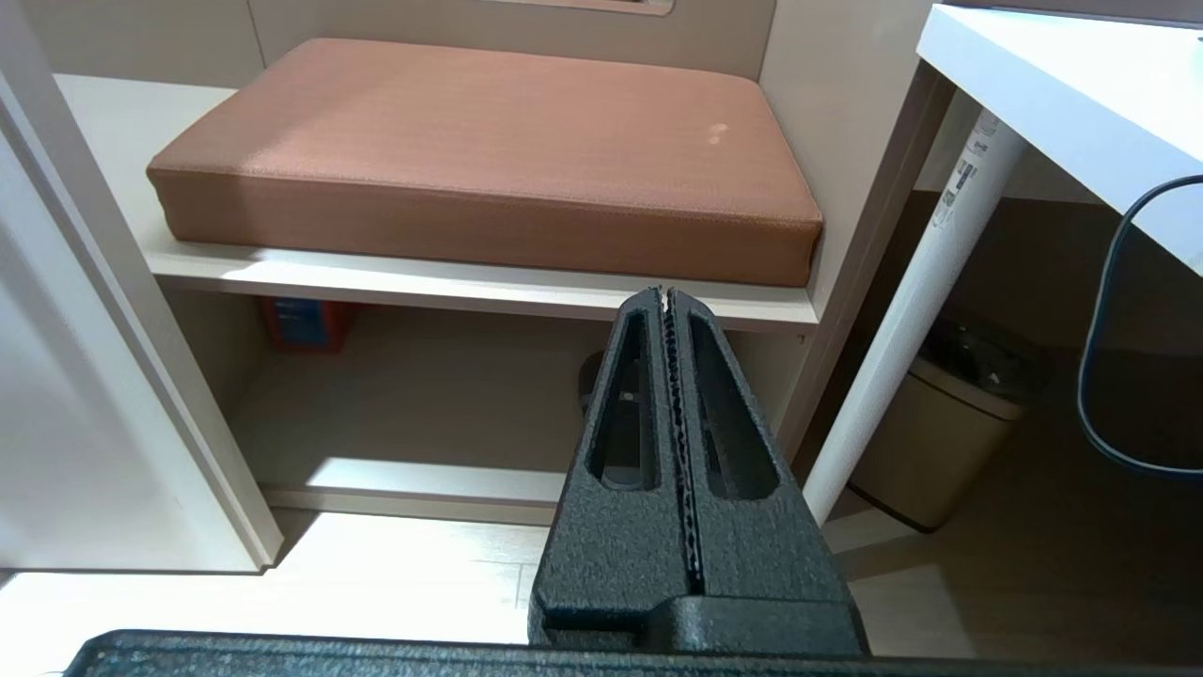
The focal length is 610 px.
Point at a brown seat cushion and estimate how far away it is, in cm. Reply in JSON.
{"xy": [395, 149], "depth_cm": 63.4}
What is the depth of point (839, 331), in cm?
62.8
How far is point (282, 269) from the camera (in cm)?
62.1
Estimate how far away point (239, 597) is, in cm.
78.2
